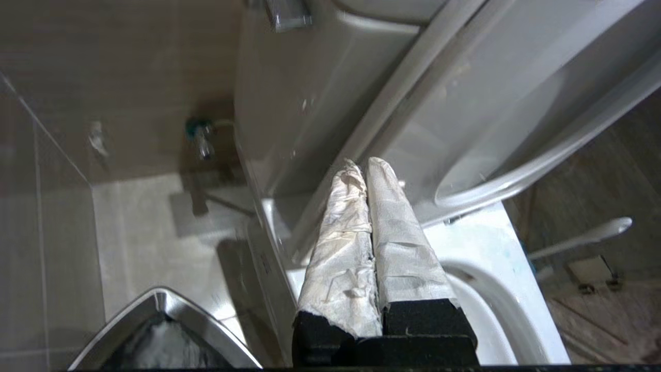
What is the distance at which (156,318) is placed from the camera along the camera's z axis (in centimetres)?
58.2

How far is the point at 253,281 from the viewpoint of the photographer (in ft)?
2.804

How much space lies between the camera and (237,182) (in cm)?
96.6

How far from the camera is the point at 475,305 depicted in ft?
1.879
